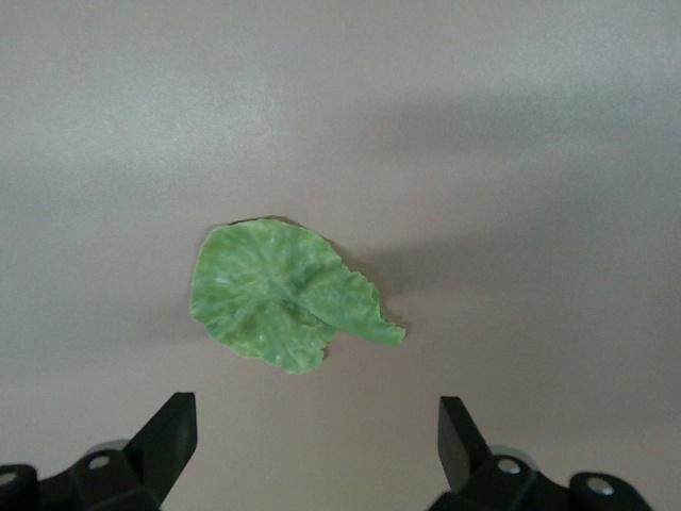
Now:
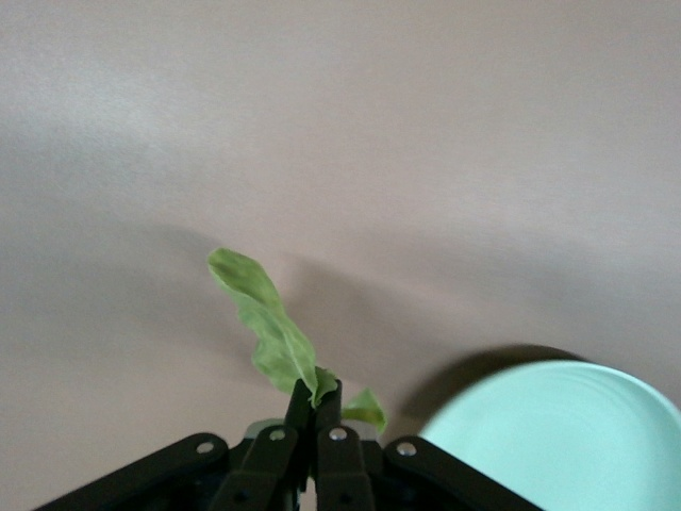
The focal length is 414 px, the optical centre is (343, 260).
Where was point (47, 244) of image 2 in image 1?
[366, 237]
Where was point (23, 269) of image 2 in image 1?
[352, 266]
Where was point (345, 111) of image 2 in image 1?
[613, 16]
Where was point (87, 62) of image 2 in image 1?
[365, 61]
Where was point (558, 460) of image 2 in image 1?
out of view
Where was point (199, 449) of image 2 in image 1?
on the gripper
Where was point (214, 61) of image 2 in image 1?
[480, 16]
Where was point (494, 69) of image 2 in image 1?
out of view
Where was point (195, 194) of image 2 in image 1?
[486, 147]
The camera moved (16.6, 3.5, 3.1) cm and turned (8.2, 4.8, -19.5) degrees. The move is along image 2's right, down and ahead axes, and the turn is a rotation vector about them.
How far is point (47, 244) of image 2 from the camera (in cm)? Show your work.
Same point in image 1: (366, 237)
Lens distortion: small
With the camera's turn undone = (366, 237) rotated by (-8.2, -4.8, 19.5) degrees = (328, 298)
Shift in x = 328 - 47 = 281 px
Pixels from centre = 328 - 343 = -15 px
Depth = (focal length * move right - pixels from centre * move ahead) / shift = (414 * 16.6 - (-15) * 3.1) / 281 = (6872.4 - (-46.5)) / 281 = 6918.9 / 281 = 24.6 cm
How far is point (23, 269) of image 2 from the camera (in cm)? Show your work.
Same point in image 1: (352, 266)
Lens distortion: small
With the camera's turn undone = (352, 266) rotated by (-8.2, -4.8, 19.5) degrees = (305, 322)
Shift in x = 305 - 23 = 282 px
Pixels from centre = 305 - 343 = -38 px
Depth = (focal length * move right - pixels from centre * move ahead) / shift = (414 * 16.6 - (-38) * 3.1) / 282 = (6872.4 - (-117.8)) / 282 = 6990.2 / 282 = 24.8 cm
